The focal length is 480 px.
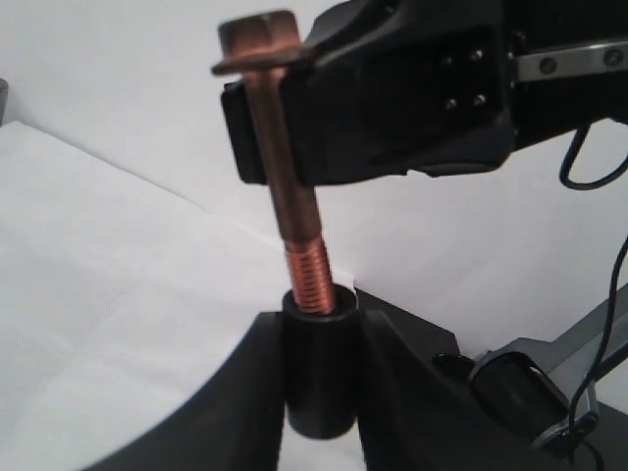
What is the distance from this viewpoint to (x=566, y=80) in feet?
0.42

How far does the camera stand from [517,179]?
0.66m

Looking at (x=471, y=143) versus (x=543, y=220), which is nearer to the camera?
(x=471, y=143)

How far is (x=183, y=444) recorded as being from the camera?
0.211ft

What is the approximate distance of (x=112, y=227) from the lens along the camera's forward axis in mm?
639

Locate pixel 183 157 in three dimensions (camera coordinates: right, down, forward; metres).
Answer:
(-0.202, -0.087, 0.743)

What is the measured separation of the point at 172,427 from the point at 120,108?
0.74 m

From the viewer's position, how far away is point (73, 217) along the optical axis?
2.038ft

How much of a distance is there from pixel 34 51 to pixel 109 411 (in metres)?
0.55

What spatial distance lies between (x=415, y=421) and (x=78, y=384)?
0.44m

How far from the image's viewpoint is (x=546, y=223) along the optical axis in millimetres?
679

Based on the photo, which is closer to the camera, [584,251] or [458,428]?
[458,428]

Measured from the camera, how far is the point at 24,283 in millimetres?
496

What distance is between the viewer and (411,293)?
77.0 centimetres

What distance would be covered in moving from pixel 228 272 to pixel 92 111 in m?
0.33

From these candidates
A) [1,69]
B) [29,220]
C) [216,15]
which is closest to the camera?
[29,220]

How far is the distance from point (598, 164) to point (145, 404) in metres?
0.59

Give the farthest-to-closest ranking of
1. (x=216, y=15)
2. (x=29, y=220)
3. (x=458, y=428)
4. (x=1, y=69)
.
(x=1, y=69), (x=216, y=15), (x=29, y=220), (x=458, y=428)

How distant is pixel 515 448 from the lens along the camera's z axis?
0.06m

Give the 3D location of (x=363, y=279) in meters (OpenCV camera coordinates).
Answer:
(0.078, 0.103, 0.773)

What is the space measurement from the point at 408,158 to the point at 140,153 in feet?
2.31

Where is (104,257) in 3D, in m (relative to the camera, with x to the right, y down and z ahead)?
(-0.251, 0.051, 0.583)
